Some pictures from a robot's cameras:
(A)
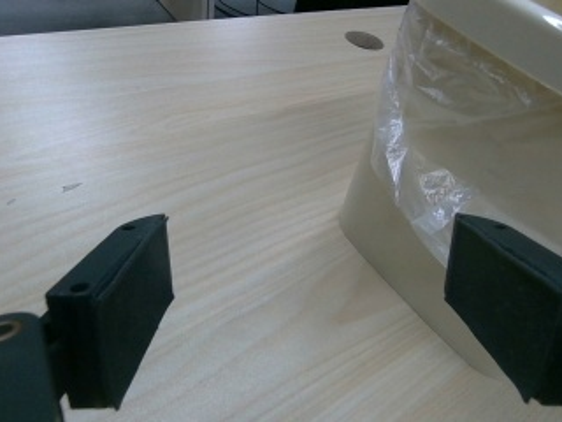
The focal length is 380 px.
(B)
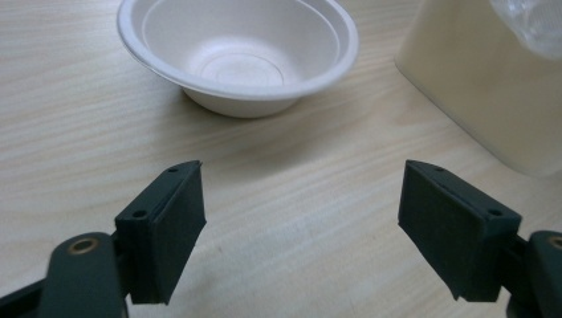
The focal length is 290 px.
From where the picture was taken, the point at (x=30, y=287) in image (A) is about 7.4 inches away.
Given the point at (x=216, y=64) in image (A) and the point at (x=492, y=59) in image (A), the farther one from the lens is the point at (x=216, y=64) in image (A).
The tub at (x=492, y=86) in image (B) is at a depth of 7.1 inches.
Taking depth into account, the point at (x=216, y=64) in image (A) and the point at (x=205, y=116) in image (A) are 3.5 inches apart.
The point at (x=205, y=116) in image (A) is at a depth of 12.1 inches.
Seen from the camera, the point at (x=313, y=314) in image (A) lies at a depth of 8.2 inches.
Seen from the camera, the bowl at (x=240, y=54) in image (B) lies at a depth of 8.5 inches.
